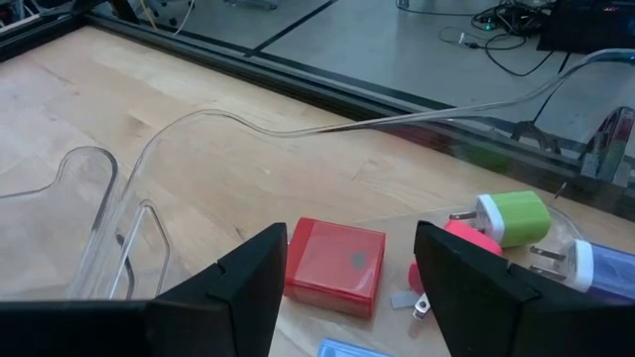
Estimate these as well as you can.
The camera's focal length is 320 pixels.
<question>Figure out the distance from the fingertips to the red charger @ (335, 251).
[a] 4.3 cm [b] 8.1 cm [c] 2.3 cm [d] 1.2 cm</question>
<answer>b</answer>
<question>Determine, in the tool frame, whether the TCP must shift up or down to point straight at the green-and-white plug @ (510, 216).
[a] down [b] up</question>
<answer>a</answer>
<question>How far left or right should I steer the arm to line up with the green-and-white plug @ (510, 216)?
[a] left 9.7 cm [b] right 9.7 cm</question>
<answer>b</answer>
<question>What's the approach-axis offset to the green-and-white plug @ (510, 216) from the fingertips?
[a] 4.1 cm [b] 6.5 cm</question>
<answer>b</answer>
